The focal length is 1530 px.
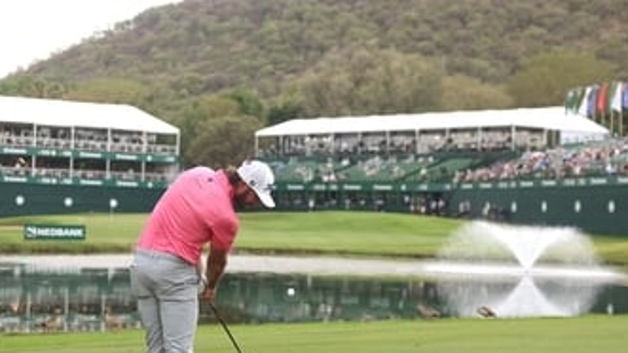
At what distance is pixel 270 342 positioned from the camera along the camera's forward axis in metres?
21.5

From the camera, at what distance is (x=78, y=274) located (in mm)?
48418

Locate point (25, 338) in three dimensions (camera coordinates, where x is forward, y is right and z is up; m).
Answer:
(25.34, -4.78, -2.69)

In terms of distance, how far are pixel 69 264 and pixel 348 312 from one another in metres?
20.8

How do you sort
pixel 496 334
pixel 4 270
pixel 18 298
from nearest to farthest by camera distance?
pixel 496 334, pixel 18 298, pixel 4 270

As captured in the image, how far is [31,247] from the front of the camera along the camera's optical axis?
62.8m

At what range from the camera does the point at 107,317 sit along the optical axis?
32.2 m

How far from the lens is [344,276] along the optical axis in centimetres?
5039

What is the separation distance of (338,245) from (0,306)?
1508 inches

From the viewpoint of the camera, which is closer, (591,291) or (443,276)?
(591,291)

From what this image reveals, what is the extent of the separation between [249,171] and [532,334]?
12304 millimetres

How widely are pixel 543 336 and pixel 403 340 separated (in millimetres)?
1998

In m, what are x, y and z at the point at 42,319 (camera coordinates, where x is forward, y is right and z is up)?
(31.70, -5.63, -2.97)

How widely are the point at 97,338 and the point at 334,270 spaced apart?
29.5m

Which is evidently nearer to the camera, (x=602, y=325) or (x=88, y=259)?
(x=602, y=325)

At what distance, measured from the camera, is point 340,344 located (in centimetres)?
2057

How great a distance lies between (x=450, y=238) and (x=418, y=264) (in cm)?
1926

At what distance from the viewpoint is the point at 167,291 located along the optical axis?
34.6ft

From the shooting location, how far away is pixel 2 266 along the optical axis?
2021 inches

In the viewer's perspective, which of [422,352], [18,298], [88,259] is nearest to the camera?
[422,352]

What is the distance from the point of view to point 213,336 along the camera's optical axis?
24324mm

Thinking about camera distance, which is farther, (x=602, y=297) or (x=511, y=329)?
(x=602, y=297)

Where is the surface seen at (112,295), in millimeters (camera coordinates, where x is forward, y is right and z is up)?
(39262, -5168, -3047)
